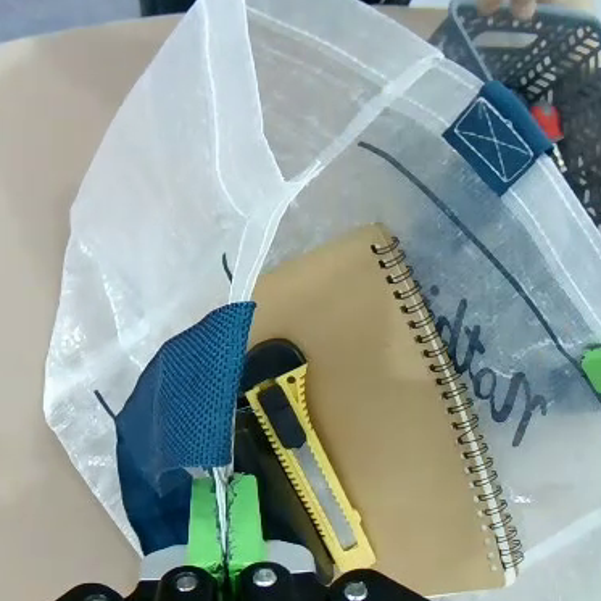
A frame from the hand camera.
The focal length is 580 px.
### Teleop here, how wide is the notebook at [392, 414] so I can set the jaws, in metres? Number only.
0.062

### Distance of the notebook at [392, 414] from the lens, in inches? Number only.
8.8

